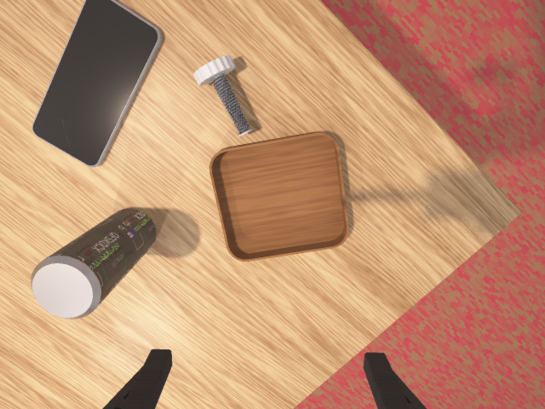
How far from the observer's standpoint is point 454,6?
103.9 centimetres

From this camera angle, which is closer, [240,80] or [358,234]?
[240,80]

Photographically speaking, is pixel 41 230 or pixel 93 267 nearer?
pixel 93 267

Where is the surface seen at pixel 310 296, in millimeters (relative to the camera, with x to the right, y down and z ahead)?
(44, 107, 412)

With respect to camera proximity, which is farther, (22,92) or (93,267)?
(22,92)

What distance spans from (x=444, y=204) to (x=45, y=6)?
1.444 feet

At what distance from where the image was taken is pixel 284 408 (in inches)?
17.92

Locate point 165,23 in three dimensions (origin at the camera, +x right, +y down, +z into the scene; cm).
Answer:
(-10.1, -17.1, 33.7)

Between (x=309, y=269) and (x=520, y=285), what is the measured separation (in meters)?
1.230

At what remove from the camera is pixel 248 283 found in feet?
1.341

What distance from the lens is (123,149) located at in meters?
0.370

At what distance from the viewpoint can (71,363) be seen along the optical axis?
44.3 centimetres

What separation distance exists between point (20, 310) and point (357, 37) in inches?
41.44

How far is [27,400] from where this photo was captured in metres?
0.459

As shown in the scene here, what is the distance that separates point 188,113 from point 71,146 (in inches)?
4.85

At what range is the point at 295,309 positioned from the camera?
1.367 ft

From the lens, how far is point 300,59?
1.127 ft
